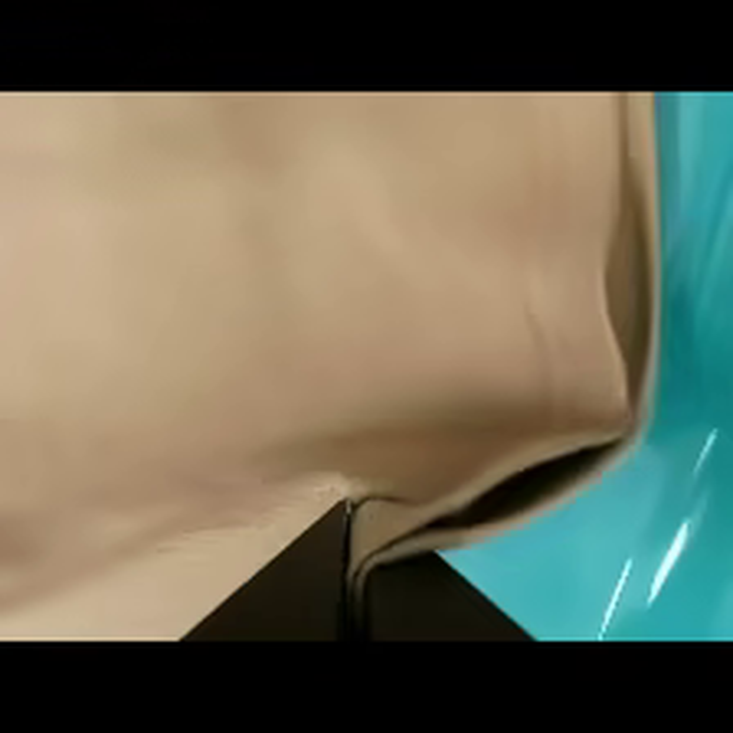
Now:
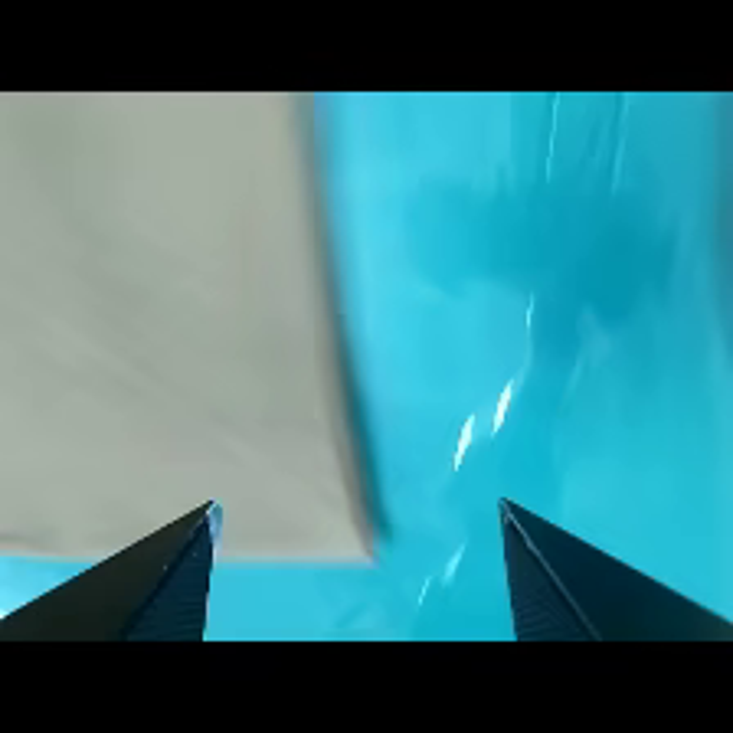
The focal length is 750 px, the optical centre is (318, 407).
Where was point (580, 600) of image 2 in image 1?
on the gripper
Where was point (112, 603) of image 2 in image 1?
on the gripper
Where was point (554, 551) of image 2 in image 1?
on the gripper
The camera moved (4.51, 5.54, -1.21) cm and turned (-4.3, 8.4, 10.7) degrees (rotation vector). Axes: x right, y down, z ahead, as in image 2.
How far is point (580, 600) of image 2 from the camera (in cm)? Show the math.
In image 1: it moves with the camera, so can't triangulate
Depth by eye ~ 12.0 cm
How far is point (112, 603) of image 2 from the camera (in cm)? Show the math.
In image 1: it moves with the camera, so can't triangulate
Depth by eye ~ 11.7 cm
